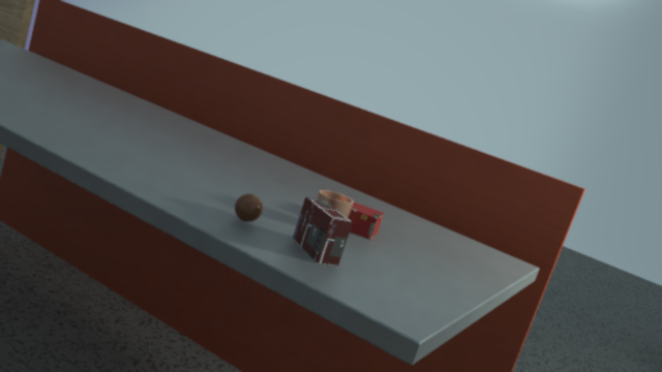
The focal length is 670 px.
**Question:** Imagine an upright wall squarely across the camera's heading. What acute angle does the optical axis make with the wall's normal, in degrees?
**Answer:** 11

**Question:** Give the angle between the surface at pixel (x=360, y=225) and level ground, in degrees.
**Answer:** 90

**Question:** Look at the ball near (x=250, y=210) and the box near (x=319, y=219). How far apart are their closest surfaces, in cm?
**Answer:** 5.8

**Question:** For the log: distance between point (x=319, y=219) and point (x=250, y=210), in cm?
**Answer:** 11.4

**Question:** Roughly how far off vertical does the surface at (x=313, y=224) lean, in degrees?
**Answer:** 0

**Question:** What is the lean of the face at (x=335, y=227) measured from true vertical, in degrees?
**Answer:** 0

